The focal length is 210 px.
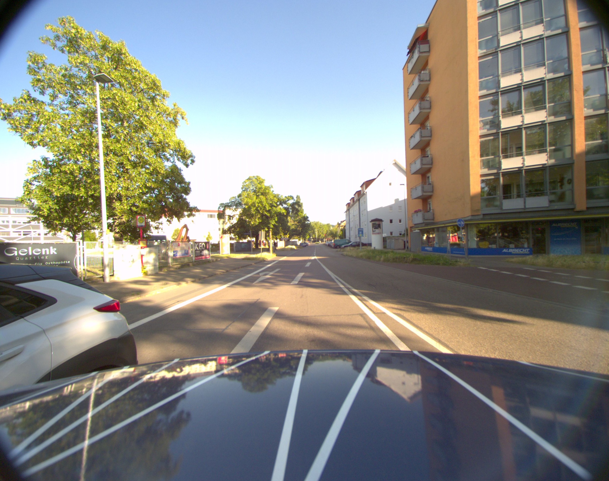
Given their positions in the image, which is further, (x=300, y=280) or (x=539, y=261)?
(x=539, y=261)

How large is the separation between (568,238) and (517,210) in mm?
3969

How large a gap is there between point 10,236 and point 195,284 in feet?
318

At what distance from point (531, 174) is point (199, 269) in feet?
78.2

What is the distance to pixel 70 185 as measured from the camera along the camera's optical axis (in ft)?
34.8

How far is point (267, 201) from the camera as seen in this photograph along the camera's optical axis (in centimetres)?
2360

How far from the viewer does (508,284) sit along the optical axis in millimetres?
8045

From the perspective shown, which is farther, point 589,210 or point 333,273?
point 589,210

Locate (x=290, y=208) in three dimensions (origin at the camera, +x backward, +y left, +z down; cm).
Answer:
(-2642, 182, -421)

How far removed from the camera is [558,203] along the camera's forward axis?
14463 millimetres

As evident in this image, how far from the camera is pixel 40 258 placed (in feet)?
24.2

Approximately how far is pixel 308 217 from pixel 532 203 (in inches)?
2117

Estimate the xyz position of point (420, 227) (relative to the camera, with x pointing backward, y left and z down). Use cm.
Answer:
(-2166, -1168, -154)

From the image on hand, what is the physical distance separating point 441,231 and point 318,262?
1782 centimetres

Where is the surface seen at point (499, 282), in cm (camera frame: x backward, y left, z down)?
(-841, -763, 154)

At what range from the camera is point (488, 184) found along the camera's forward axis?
16037mm

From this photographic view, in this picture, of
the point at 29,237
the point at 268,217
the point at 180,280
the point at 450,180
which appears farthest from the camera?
the point at 29,237

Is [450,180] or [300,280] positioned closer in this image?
[300,280]

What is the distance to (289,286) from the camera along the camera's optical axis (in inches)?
330

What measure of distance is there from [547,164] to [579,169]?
1557 millimetres

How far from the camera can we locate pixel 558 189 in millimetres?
14526

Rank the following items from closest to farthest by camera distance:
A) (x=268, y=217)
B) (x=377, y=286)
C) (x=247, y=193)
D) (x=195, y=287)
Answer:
(x=377, y=286) → (x=195, y=287) → (x=247, y=193) → (x=268, y=217)

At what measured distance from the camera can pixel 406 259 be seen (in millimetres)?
14258
